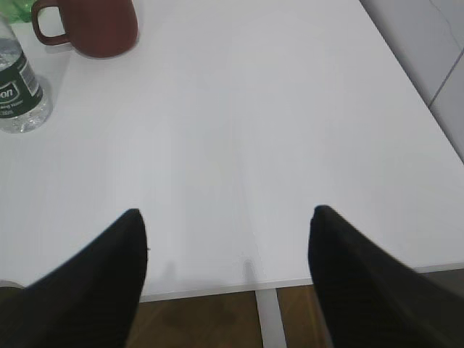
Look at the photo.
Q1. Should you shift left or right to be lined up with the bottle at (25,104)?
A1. Confirmed: left.

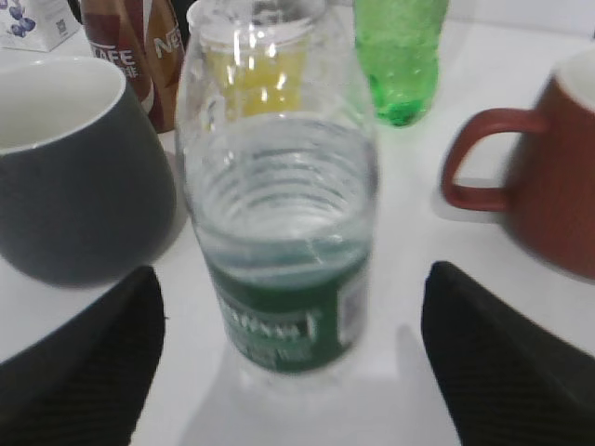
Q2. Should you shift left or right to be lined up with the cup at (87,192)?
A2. Confirmed: left.

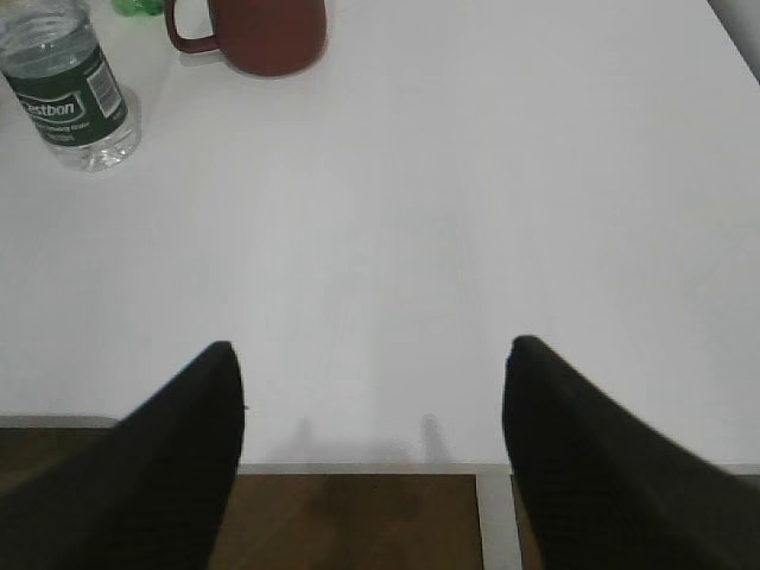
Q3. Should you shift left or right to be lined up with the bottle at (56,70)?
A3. Confirmed: left.

